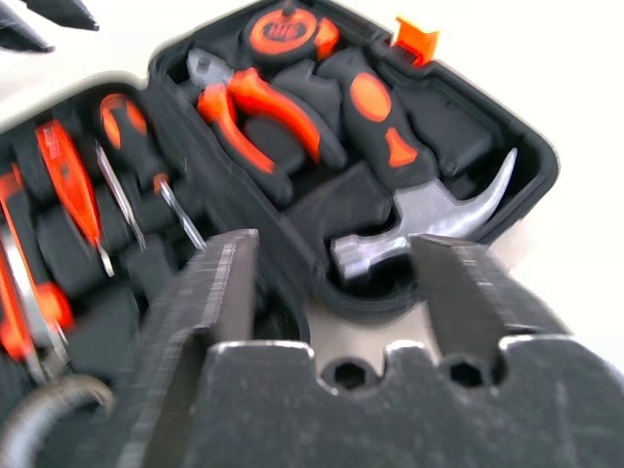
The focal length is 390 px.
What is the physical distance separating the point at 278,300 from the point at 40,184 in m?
0.157

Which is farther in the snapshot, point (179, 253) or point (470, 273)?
point (179, 253)

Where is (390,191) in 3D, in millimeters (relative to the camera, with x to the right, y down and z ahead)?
(43, -21, 197)

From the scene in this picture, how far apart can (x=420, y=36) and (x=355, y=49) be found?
0.042m

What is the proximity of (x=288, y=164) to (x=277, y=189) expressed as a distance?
0.061 feet

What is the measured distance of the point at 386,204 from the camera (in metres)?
0.191

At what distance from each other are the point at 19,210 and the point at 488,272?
0.777 ft

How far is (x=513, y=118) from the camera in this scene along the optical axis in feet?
0.667

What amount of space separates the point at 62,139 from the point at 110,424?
232 millimetres

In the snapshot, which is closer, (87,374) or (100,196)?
(87,374)

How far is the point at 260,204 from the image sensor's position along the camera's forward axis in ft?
0.637

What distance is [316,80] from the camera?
24.4 cm

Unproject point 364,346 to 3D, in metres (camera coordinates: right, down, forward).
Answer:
(0.027, 0.054, 0.182)

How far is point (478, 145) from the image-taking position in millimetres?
203

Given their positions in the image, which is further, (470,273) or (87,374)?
(87,374)

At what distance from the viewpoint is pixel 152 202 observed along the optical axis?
208 mm

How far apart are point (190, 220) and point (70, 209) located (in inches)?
2.71

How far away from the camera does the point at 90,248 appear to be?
0.645 feet

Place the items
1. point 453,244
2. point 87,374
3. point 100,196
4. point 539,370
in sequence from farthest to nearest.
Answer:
1. point 100,196
2. point 87,374
3. point 453,244
4. point 539,370

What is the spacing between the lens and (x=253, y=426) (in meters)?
0.050

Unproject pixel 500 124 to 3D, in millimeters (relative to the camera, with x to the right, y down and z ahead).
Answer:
(104, -58, 206)

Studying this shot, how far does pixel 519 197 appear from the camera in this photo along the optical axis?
0.187 metres

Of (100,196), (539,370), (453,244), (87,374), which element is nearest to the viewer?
(539,370)
